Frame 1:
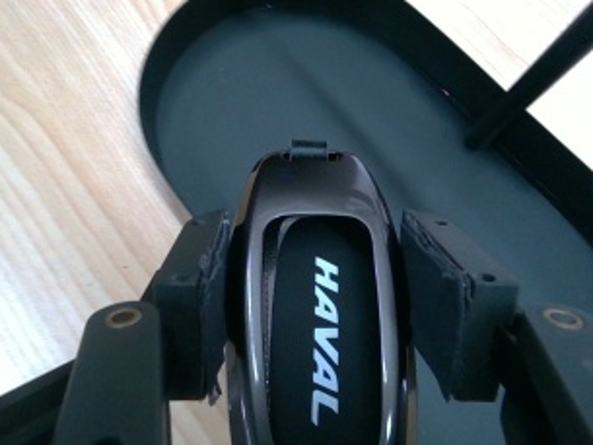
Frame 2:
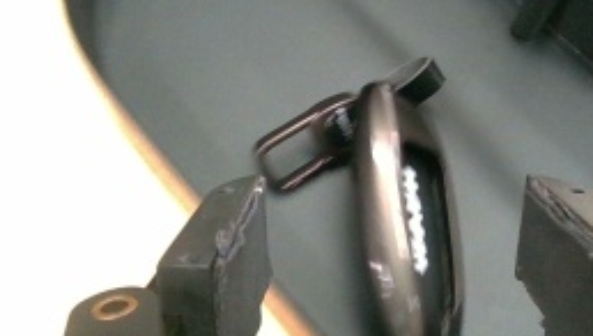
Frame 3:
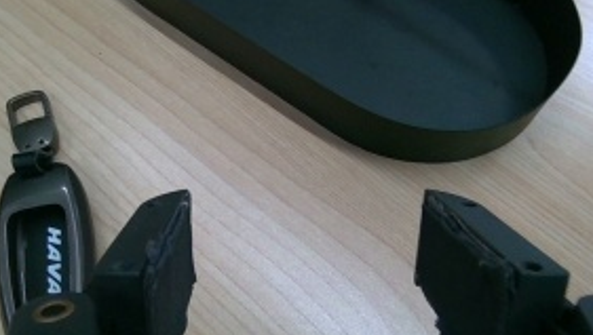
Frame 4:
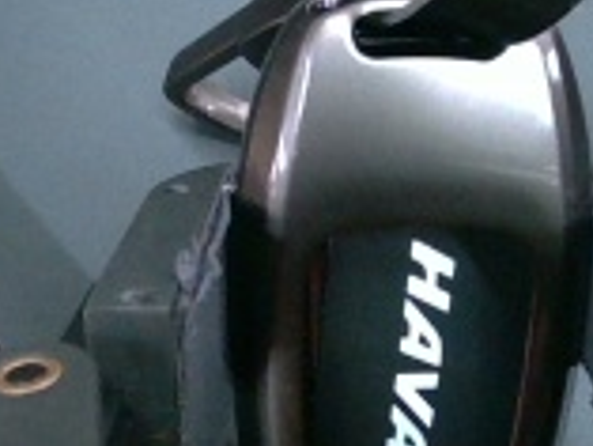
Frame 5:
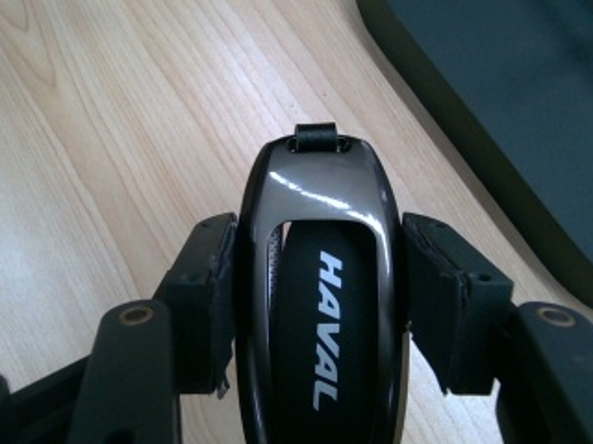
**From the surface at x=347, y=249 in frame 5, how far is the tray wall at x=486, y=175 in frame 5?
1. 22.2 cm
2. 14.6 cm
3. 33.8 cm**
2

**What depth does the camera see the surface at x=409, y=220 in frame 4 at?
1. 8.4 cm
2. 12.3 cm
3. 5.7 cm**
1

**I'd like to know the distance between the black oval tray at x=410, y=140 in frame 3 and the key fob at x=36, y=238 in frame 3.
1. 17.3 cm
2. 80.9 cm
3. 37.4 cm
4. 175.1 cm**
1

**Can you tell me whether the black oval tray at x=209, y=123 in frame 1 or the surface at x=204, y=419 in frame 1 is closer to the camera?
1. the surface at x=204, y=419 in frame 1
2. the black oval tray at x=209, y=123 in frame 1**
1

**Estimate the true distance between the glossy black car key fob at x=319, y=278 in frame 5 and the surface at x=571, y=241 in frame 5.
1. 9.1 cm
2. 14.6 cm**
2

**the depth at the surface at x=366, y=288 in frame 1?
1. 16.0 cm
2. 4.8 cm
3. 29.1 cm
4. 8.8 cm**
4

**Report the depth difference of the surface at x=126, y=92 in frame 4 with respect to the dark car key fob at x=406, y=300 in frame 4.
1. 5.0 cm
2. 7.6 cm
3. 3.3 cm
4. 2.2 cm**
1

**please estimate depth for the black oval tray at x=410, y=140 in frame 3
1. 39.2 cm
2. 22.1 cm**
2

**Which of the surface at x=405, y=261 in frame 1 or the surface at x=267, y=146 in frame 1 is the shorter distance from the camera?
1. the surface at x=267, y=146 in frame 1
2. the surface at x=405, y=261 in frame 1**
2

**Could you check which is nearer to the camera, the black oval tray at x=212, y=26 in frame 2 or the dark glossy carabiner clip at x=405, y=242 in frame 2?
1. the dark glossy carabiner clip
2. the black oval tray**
1

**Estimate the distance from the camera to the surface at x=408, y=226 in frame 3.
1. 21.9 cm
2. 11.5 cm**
1

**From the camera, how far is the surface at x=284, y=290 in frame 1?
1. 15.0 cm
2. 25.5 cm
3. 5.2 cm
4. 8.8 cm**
4

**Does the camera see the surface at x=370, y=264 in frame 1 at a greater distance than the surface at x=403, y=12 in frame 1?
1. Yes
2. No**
2

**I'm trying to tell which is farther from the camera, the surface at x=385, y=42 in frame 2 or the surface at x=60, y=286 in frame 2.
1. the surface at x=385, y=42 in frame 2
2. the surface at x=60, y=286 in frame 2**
1

